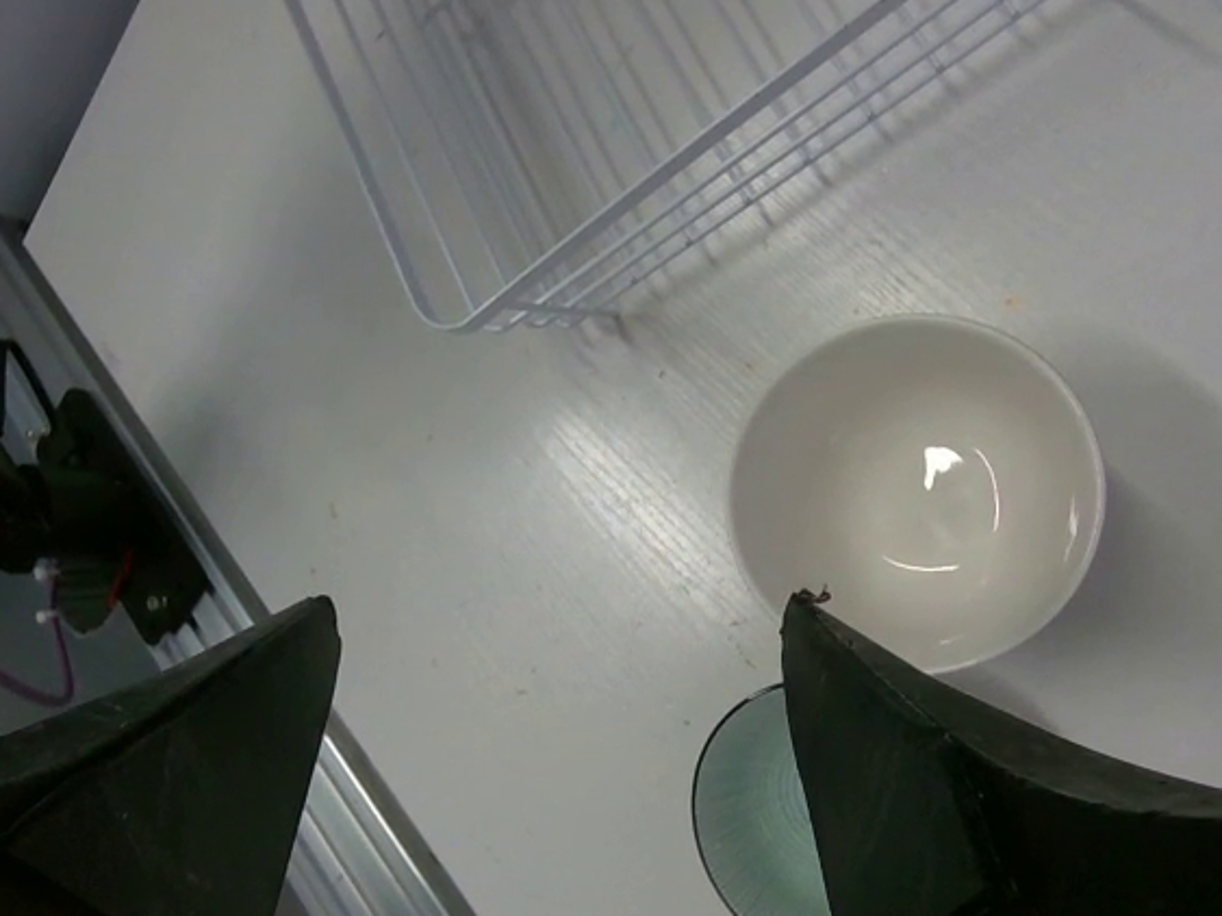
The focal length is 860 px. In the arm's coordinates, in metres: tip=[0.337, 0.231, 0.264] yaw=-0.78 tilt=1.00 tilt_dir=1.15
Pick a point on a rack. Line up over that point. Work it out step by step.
Rack: at (552, 148)
Going straight down, the gripper lands at: (831, 577)
Error right in the picture ≈ -0.152 m
Error up in the picture ≈ 0.219 m
Picture right, in the arm's axes = (cos(yaw), sin(yaw)) = (cos(-0.78), sin(-0.78)) = (0.711, -0.703)
Picture up, in the arm's axes = (-sin(yaw), cos(yaw)) = (0.703, 0.711)
Move = error right × picture right + error up × picture up = -0.152 × (0.711, -0.703) + 0.219 × (0.703, 0.711) = (0.046, 0.263) m
New position = tip + move = (0.337, 0.231) + (0.046, 0.263) = (0.383, 0.494) m
Length of the move = √(0.046² + 0.263²) = 0.267 m
Lined up already (within 0.02 m)? 0.267 ≥ 0.02, so no
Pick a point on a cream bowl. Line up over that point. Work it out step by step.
Cream bowl: at (919, 469)
Going straight down, the gripper lands at: (831, 577)
Error right in the picture ≈ 0.029 m
Error up in the picture ≈ 0.043 m
Picture right, in the arm's axes = (cos(yaw), sin(yaw)) = (cos(-0.78), sin(-0.78)) = (0.711, -0.703)
Picture up, in the arm's axes = (-sin(yaw), cos(yaw)) = (0.703, 0.711)
Move = error right × picture right + error up × picture up = 0.029 × (0.711, -0.703) + 0.043 × (0.703, 0.711) = (0.051, 0.010) m
New position = tip + move = (0.337, 0.231) + (0.051, 0.010) = (0.388, 0.241) m
Length of the move = √(0.051² + 0.010²) = 0.052 m
Lined up already (within 0.02 m)? 0.052 ≥ 0.02, so no
